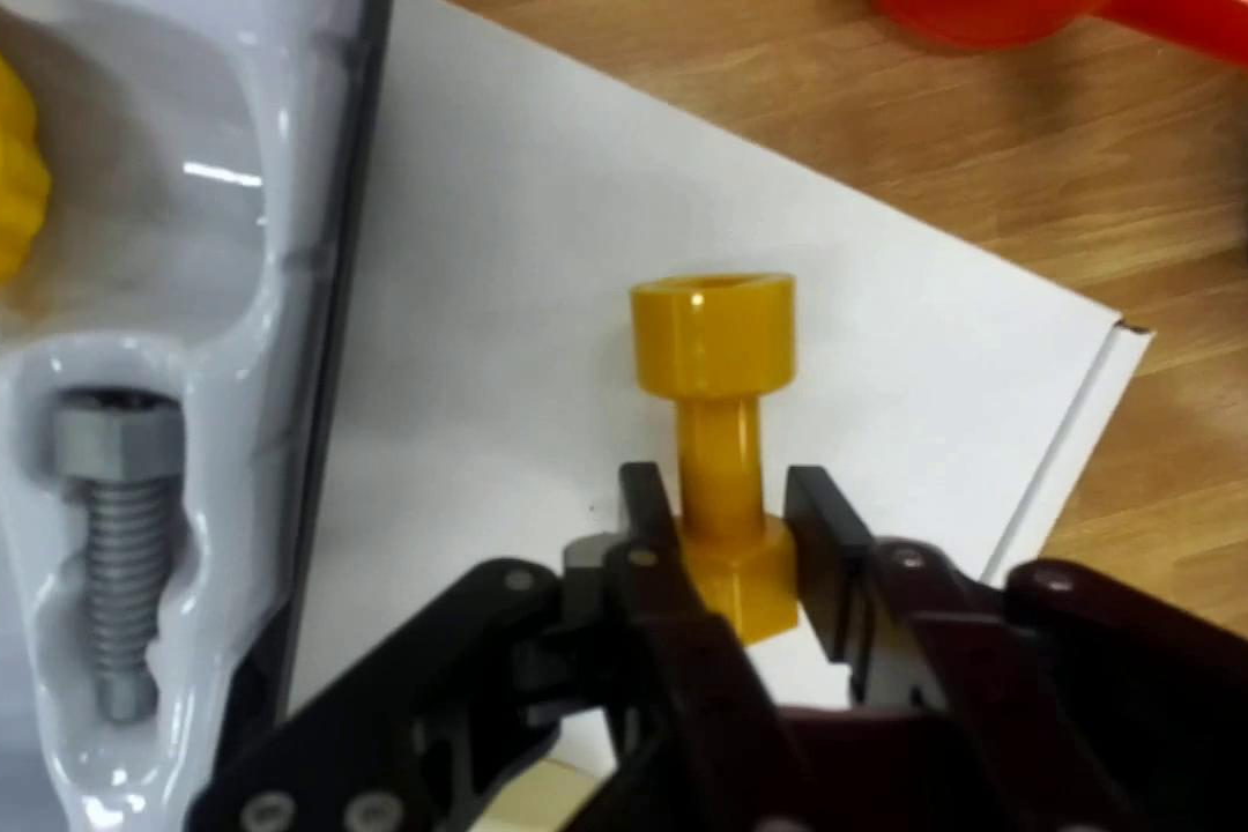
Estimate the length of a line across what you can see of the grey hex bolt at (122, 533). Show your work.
True size ≈ 5.3 cm
Endpoints: (116, 387), (131, 723)
Size in pixels = √((131 - 116)² + (723 - 387)²) = 336 px
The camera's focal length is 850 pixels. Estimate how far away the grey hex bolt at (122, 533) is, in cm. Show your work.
Depth = focal length · true size / size in pixels = 850 · 5.3 / 336 = 13.4 cm
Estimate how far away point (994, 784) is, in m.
0.076
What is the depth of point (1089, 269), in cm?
30.9
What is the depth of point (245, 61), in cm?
11.1
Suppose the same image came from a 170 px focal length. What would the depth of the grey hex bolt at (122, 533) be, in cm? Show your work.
Depth = focal length · true size / size in pixels = 170 · 5.3 / 336 = 2.7 cm
